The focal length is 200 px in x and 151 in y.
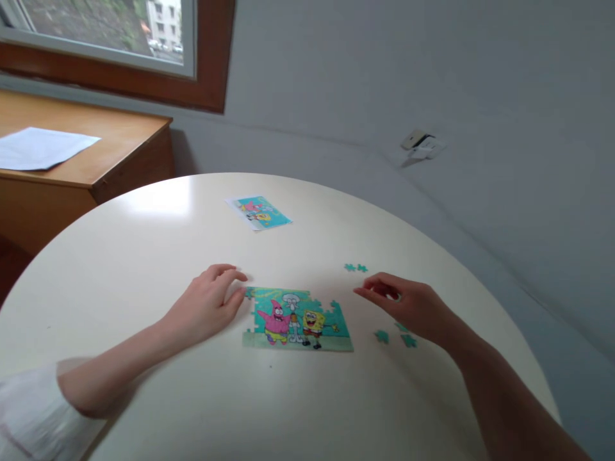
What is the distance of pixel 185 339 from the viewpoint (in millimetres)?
170

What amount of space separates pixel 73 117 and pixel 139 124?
0.235 meters

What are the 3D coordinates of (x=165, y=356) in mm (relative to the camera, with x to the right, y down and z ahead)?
(-128, 156, 159)

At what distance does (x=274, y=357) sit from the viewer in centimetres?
24.4

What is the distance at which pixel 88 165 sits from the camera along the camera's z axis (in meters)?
0.398

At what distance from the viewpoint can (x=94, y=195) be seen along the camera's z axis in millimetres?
391

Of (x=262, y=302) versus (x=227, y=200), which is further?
(x=227, y=200)

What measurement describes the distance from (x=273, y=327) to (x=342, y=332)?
100mm

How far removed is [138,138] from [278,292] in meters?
0.806

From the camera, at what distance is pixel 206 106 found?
2.858 feet

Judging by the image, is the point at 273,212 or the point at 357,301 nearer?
the point at 357,301

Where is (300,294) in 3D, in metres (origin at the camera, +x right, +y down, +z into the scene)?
(-0.013, 0.133, 0.324)

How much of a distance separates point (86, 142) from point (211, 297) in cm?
75.3

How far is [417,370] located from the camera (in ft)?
1.018

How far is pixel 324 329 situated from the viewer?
30.1 cm

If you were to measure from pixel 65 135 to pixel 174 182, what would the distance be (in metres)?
0.456

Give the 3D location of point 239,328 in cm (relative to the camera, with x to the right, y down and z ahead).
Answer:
(-8.7, 16.9, 25.0)

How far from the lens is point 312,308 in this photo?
0.317 meters

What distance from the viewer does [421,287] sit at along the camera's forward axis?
28.4 centimetres

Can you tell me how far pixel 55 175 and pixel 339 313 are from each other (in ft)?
2.325
